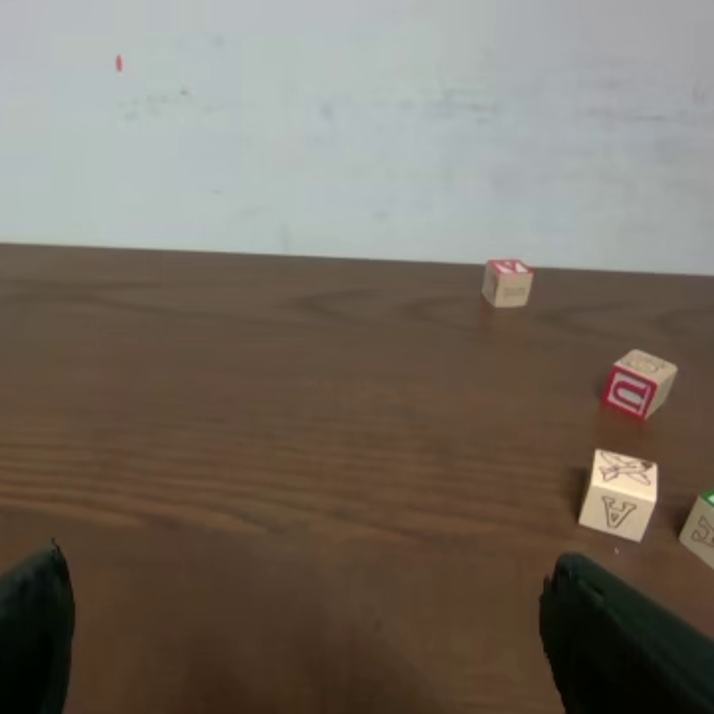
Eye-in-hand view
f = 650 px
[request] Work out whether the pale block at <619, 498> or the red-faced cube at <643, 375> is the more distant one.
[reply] the red-faced cube
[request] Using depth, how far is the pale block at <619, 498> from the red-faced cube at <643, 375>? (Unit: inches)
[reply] approximately 4.4 in
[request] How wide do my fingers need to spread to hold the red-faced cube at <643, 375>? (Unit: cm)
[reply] approximately 3.4 cm
